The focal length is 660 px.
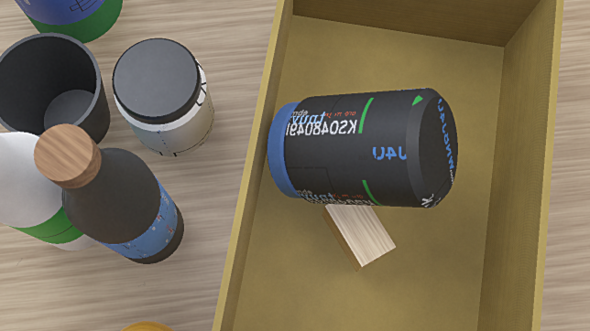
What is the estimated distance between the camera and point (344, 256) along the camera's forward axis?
1.791ft

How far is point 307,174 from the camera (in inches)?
18.51

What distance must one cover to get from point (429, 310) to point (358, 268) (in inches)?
2.70

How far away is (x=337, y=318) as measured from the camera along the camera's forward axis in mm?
533

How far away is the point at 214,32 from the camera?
59.8cm

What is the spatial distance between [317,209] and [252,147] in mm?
129

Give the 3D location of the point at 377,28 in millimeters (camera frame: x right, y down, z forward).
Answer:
(74, -123, 600)

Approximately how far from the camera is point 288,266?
1.780ft

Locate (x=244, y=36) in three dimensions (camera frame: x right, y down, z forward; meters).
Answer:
(-0.046, -0.118, 0.598)

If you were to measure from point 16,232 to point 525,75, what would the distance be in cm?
43.1

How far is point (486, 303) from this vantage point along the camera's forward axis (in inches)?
20.49

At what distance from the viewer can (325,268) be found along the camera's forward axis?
0.543 meters

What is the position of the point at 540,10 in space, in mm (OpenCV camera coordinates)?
(186, -118, 514)

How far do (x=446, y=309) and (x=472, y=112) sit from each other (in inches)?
6.67

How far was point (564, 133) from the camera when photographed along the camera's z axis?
581 mm

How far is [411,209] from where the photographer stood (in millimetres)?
557

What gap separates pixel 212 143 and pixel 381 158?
188 millimetres
